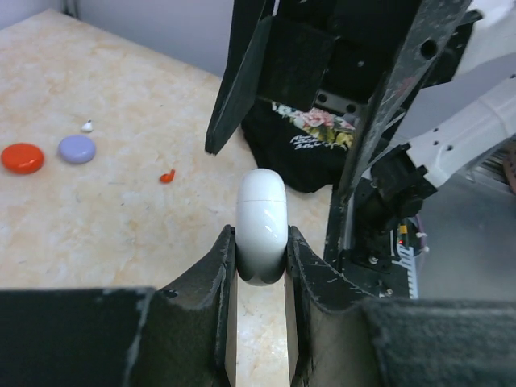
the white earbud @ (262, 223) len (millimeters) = 45
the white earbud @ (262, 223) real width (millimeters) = 19
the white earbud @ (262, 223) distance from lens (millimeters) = 113
